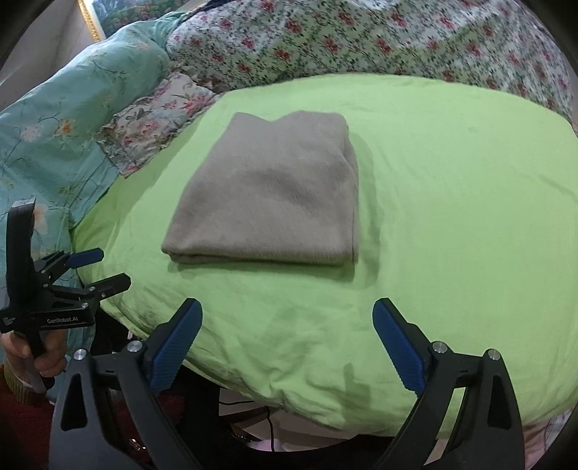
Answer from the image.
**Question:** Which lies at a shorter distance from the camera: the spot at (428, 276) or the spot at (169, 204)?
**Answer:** the spot at (428, 276)

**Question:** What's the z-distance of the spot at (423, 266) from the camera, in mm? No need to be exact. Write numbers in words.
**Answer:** one hundred eighty-seven millimetres

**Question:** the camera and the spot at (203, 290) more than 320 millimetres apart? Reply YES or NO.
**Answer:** NO

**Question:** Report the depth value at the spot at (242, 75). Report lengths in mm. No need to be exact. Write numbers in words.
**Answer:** five hundred seventy-six millimetres

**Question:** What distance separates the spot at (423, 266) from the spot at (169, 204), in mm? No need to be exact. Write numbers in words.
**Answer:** four hundred fourteen millimetres

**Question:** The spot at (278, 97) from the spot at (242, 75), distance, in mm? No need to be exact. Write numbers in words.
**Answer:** two hundred seventeen millimetres

